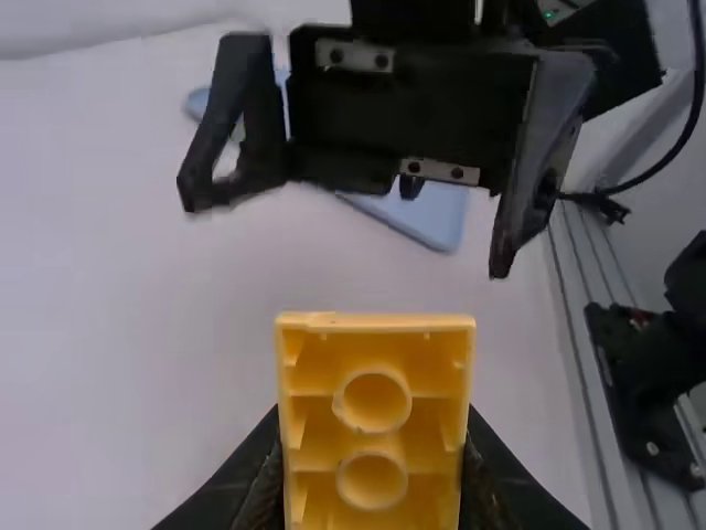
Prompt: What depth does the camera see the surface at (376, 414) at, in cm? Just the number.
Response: 7.3

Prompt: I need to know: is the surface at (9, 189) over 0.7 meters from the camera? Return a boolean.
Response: False

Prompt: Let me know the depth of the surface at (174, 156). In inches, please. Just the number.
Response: 17.7

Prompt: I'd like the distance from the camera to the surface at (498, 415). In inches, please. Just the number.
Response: 15.0

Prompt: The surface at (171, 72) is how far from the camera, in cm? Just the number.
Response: 58.5

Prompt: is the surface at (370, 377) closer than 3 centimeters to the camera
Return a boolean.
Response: False

